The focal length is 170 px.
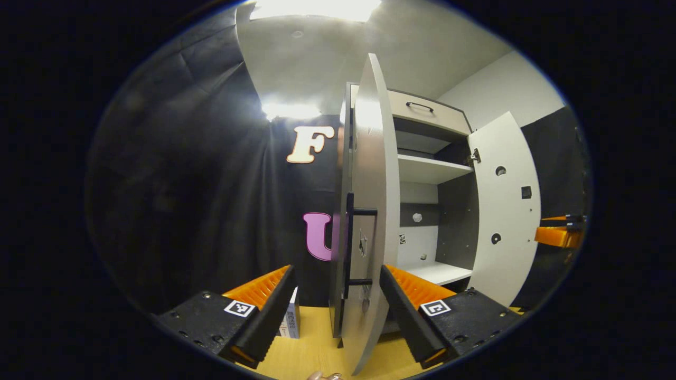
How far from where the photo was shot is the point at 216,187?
1.740 ft

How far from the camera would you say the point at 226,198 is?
595 millimetres

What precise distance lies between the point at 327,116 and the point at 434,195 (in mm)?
837

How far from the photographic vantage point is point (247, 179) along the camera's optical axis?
2.458ft

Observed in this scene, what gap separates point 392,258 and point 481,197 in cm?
54.2

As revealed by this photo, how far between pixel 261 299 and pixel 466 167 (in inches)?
27.15

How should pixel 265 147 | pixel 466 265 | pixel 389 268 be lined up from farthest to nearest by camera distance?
pixel 265 147 > pixel 466 265 > pixel 389 268

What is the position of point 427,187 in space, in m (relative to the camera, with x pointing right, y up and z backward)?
(0.442, 0.025, -0.747)

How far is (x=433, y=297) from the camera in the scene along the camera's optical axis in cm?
7.4

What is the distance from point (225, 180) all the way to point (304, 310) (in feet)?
2.716

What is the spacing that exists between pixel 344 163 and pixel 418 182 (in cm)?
50.0

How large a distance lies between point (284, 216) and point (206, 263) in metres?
0.494

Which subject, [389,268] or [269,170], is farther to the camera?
[269,170]

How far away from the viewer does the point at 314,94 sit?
1436 millimetres

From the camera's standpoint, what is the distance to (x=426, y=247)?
700mm

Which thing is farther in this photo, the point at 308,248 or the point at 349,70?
the point at 349,70

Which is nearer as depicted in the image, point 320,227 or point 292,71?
point 320,227

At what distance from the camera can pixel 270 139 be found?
0.939m

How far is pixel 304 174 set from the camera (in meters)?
0.904

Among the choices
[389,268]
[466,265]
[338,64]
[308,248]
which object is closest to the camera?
[389,268]

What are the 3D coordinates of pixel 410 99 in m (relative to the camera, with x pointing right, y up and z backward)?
(0.267, 0.385, -0.490)

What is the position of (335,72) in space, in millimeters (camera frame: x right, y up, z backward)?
(-18, 1252, -1189)

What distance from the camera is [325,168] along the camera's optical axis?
0.914 m
